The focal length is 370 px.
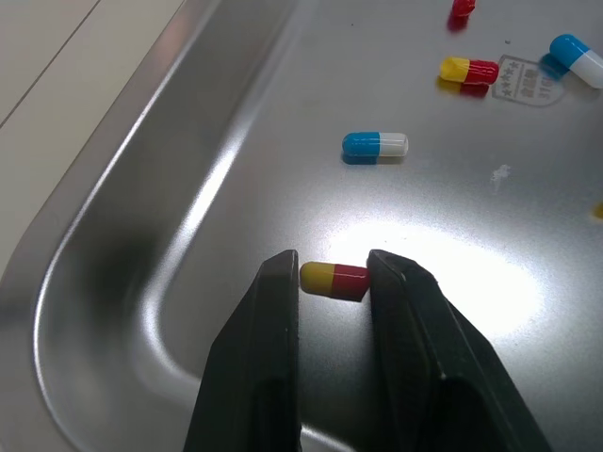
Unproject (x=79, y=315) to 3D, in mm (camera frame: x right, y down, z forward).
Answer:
(-54, 21, 88)

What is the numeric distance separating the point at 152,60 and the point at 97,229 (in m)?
0.05

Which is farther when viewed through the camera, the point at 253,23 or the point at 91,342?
the point at 253,23

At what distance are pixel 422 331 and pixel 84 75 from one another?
15.0cm

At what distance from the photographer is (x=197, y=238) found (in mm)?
110

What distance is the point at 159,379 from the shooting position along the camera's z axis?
9.3cm

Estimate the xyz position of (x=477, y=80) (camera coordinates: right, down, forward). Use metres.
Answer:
(0.058, -0.049, 0.124)

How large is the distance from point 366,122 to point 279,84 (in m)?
0.03

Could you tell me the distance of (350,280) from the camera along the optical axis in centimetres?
10.0

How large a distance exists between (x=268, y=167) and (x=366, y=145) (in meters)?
0.03

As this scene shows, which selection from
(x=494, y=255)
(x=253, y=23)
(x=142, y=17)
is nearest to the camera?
(x=494, y=255)

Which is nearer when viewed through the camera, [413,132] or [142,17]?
[413,132]

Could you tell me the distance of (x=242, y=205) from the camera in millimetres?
114

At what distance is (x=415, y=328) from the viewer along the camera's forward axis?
67 millimetres

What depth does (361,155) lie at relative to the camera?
0.12 meters

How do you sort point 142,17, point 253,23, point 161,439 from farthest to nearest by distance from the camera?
point 142,17, point 253,23, point 161,439

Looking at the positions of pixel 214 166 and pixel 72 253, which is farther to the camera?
pixel 214 166

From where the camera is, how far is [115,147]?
9.6 centimetres

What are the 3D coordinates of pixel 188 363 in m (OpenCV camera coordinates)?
(-0.030, 0.036, 0.097)

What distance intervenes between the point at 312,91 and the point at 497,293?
87 millimetres

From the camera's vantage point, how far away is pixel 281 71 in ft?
0.44

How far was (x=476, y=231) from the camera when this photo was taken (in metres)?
0.11

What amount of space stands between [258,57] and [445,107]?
0.220 ft
